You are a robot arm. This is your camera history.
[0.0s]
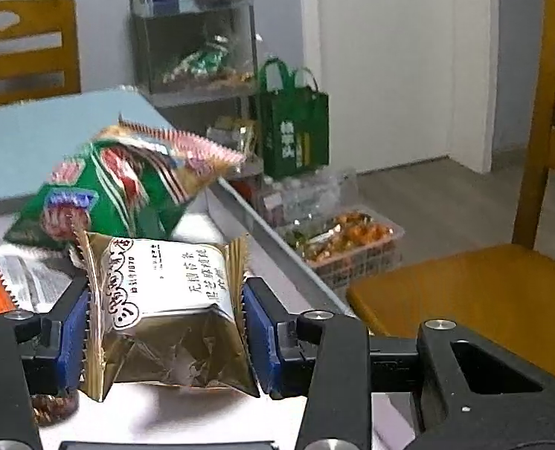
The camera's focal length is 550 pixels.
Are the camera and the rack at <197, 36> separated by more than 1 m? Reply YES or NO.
YES.
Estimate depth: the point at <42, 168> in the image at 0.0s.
0.51 m.
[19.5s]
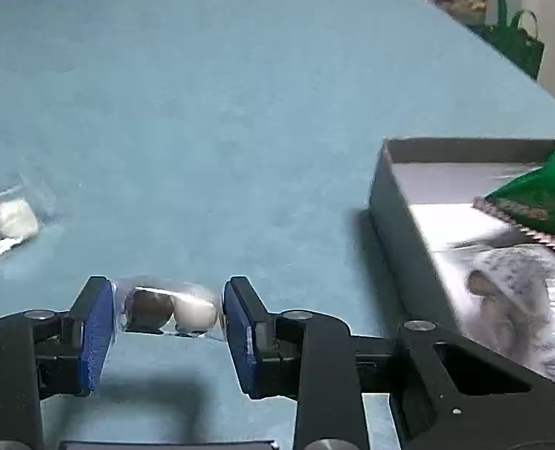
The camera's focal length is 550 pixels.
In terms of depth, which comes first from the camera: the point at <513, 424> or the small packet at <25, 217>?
The point at <513, 424>.
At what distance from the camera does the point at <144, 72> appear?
0.41 m.
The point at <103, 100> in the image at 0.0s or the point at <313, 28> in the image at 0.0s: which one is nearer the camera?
The point at <103, 100> in the image at 0.0s.
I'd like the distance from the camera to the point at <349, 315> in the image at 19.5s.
0.23 m.
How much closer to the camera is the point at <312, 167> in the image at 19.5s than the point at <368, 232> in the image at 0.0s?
1.41 m.
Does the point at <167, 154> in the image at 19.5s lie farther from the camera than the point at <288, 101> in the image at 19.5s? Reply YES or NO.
NO.
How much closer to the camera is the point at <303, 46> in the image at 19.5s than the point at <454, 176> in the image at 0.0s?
1.87 m.
